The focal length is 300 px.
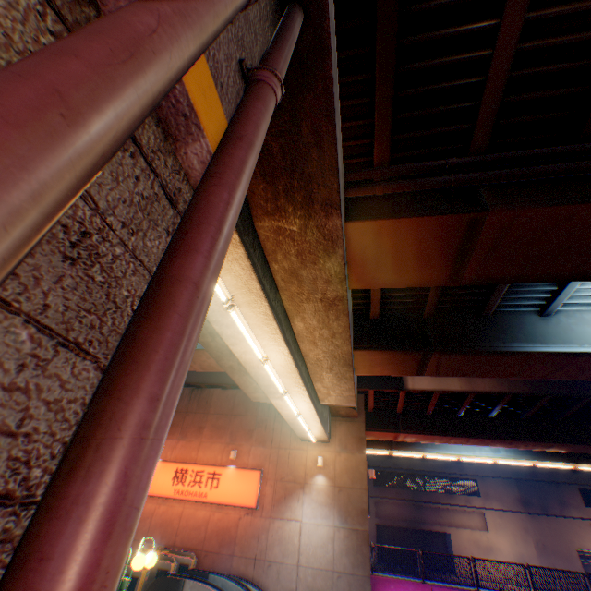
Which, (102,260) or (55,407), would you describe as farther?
(102,260)

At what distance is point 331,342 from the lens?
25.8 ft

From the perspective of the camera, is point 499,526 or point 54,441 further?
point 499,526

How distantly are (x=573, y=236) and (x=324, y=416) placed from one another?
36.2 ft

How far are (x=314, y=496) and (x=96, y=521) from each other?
53.6 feet

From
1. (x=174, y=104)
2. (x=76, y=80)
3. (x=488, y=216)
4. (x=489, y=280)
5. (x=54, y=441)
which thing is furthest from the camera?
(x=489, y=280)

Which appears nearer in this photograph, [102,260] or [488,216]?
[102,260]

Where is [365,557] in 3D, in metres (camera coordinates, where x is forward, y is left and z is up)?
(12.47, -2.94, -11.05)

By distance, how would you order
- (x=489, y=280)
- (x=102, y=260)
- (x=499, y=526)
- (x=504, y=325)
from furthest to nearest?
1. (x=499, y=526)
2. (x=504, y=325)
3. (x=489, y=280)
4. (x=102, y=260)

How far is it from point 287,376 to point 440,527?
1393 inches

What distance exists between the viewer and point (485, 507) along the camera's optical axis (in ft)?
103

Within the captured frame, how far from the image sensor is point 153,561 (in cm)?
684

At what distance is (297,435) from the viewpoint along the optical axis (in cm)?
1473

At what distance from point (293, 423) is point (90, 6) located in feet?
44.4

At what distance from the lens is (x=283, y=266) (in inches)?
221

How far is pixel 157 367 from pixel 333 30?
16.9ft

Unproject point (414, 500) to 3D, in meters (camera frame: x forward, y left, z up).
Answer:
(32.97, -13.24, -22.82)

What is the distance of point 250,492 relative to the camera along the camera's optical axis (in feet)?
47.5

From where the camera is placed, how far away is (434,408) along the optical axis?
18578 mm

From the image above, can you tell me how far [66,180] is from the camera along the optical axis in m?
0.51

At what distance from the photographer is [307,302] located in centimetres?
650

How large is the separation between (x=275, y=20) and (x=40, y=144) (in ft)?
11.9

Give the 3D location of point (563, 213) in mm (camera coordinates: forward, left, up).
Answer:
(5078, -4610, 1404)
